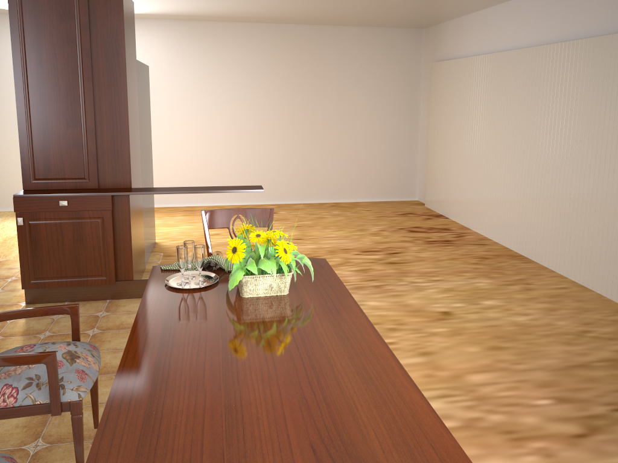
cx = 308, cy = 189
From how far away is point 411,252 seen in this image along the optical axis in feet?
16.9

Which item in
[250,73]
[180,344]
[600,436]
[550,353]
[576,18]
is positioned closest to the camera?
[180,344]

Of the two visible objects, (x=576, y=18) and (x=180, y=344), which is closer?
(x=180, y=344)

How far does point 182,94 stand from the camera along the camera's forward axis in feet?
23.2

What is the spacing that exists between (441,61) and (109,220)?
187 inches

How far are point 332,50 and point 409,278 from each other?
3.96m

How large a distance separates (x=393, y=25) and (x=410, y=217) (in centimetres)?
260

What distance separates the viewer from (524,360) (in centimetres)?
303

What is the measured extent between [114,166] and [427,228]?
3.66 meters

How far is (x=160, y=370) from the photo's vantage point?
1371 mm

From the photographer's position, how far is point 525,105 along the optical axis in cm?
502

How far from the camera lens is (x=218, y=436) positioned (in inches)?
43.6

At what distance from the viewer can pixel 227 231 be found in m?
5.90

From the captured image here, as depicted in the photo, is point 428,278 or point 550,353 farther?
point 428,278

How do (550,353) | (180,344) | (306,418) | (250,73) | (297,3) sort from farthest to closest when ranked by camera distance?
(250,73) > (297,3) > (550,353) > (180,344) > (306,418)

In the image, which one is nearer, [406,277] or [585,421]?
[585,421]

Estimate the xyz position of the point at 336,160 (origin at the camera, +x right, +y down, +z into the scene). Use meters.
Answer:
(0.39, -0.41, 7.59)

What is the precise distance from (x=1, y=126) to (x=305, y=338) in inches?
259

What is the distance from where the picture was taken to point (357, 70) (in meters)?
7.43

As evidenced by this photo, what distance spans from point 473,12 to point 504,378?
4514 mm

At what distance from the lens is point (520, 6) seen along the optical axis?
5.19m

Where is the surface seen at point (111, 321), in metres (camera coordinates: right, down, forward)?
(-1.29, 0.87, 3.49)

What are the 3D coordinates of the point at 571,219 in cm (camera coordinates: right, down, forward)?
(217, 26, 441)
